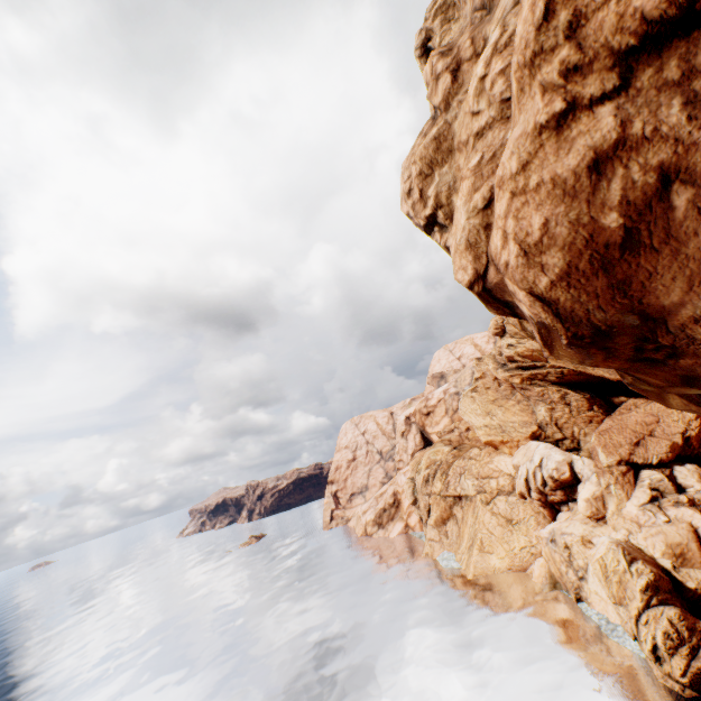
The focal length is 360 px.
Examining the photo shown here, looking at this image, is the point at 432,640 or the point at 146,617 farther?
the point at 146,617

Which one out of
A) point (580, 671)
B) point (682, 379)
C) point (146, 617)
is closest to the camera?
point (682, 379)

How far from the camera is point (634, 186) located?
4.99m

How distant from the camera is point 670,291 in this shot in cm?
515

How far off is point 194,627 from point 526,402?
6577 centimetres

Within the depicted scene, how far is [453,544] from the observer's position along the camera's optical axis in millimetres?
56719

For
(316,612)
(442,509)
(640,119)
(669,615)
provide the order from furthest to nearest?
1. (442,509)
2. (316,612)
3. (669,615)
4. (640,119)

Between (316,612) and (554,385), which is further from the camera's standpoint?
(316,612)

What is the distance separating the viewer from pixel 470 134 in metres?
8.42

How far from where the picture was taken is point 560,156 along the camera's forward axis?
5536mm

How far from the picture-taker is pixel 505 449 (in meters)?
58.7

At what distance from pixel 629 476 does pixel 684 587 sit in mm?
9402

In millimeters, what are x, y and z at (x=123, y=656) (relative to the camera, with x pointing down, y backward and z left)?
(49565, -57885, 36679)

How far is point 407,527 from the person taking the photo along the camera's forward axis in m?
74.7

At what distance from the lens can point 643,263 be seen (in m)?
5.23

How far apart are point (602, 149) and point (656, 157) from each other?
668 millimetres

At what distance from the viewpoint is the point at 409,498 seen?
6821 cm

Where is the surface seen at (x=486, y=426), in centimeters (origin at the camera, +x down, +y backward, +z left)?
(1296, -6086, -2298)

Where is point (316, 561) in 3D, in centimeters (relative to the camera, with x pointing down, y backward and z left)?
(4396, -7464, 704)

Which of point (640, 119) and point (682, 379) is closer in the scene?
point (640, 119)

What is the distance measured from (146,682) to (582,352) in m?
67.7

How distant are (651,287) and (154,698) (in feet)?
209

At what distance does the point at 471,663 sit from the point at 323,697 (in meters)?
14.4
